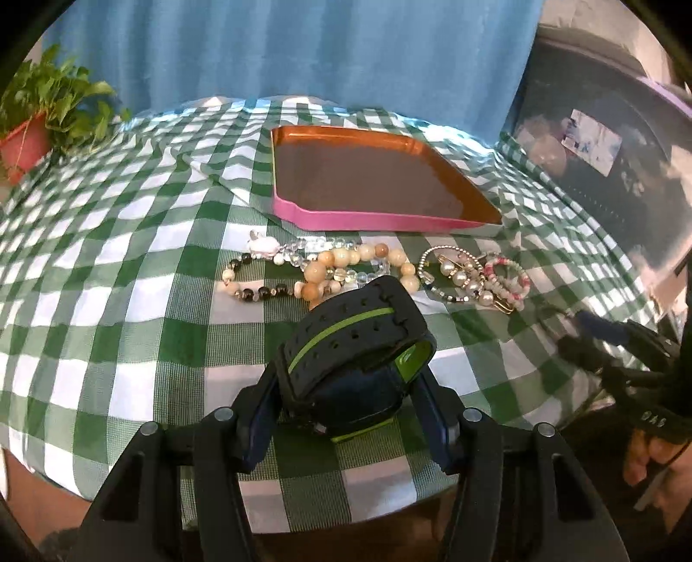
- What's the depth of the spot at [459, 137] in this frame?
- 56.1 cm.
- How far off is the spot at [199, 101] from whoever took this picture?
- 42.6 cm.
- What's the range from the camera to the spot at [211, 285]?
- 14.7 cm.
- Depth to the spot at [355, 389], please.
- 9.3 cm.
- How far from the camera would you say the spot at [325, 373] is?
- 8.0 cm.
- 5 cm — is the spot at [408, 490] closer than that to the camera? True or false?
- False.
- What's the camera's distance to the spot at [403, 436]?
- 11.4 cm.
